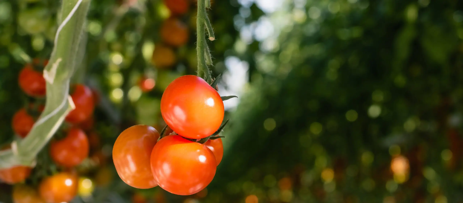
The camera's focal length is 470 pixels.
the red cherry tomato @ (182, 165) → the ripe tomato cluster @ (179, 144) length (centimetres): 1.4
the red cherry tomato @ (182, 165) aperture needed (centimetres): 4.1
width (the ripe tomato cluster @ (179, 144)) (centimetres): 7.7
